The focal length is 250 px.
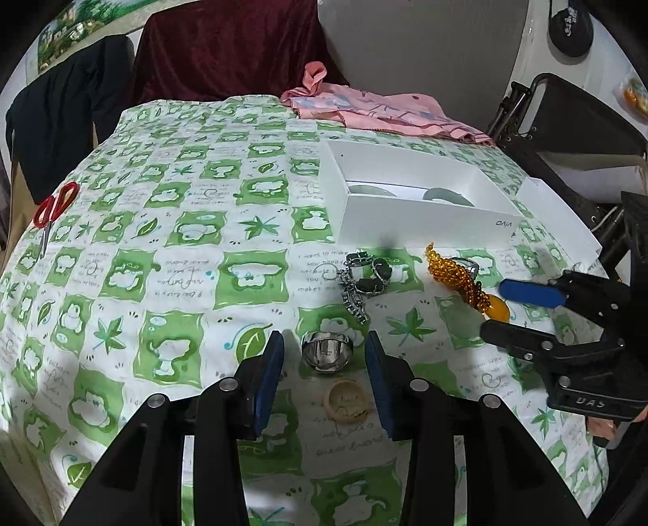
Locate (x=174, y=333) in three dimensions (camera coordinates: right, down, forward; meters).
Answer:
(-0.083, 0.032, 0.117)

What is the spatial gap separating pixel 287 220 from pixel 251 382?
5.26 inches

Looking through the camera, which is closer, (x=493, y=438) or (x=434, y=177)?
(x=493, y=438)

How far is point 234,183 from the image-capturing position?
0.211 metres

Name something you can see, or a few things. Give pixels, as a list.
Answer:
- amber bead string [453,275]
- dark-stone silver bracelet [362,278]
- beige ring [346,404]
- pink cloth [364,107]
- white box lid [563,226]
- wide silver ring [327,352]

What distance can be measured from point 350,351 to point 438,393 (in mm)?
60

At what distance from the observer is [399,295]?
0.514ft

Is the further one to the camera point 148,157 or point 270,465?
point 148,157

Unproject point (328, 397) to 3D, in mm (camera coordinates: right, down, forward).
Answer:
(1, 59, 109)

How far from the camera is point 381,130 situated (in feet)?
1.166

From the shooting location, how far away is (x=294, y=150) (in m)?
0.268

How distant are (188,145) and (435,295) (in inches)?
13.26

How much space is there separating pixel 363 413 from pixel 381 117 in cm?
42.5

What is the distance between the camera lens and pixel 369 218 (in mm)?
159

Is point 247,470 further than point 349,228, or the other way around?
point 349,228

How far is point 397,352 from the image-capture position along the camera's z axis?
13.0 cm

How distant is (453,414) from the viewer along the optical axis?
0.216 ft

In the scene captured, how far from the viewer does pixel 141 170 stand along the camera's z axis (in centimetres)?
21.9
